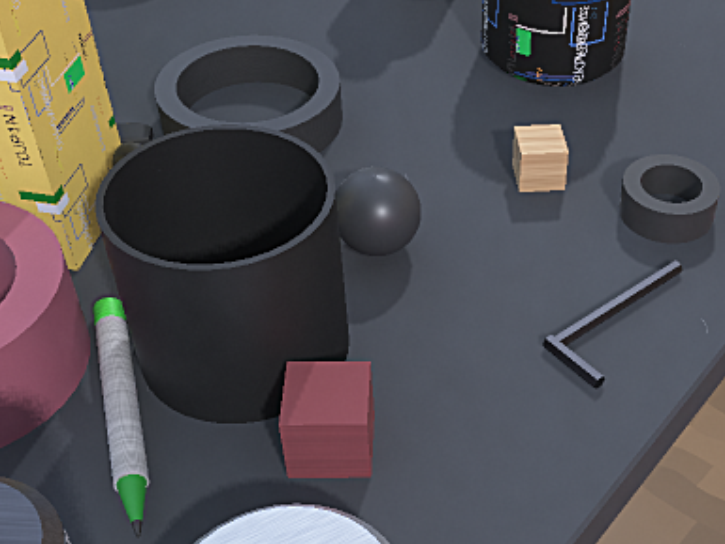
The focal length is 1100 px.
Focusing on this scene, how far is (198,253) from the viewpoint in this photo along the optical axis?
0.52 meters

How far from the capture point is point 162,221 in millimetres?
496

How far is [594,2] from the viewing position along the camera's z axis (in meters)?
0.61

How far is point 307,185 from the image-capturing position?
480mm
